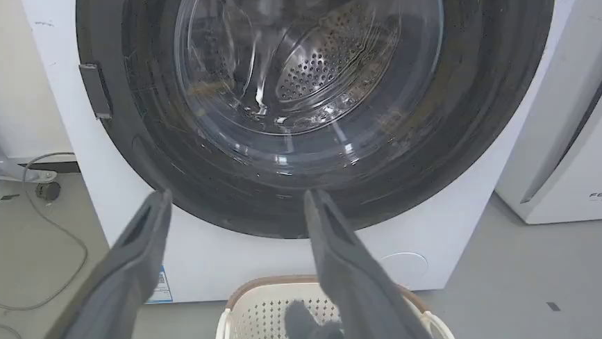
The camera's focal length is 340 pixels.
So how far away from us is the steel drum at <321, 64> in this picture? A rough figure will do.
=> 18 in.
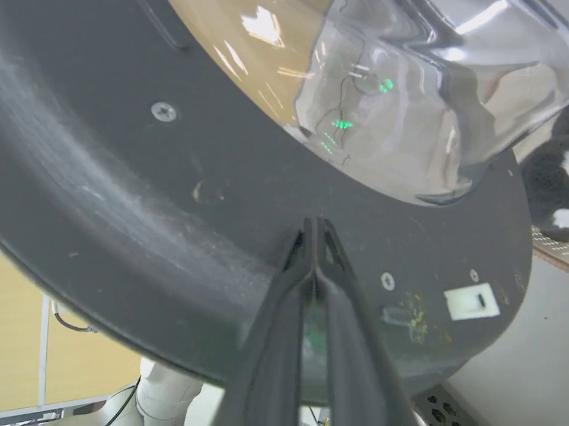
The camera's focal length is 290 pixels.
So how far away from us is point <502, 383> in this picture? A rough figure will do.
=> 19 in.
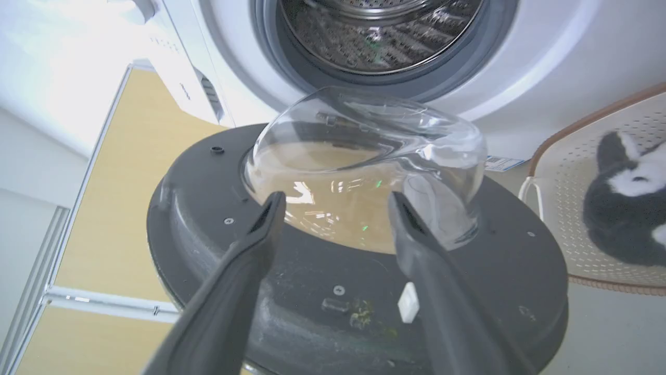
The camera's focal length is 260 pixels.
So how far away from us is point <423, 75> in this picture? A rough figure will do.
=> 16 in.
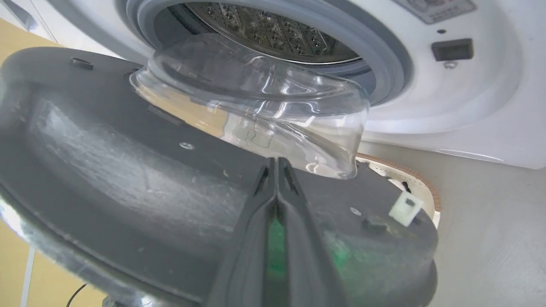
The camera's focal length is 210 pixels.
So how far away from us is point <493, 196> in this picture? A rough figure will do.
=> 17 in.
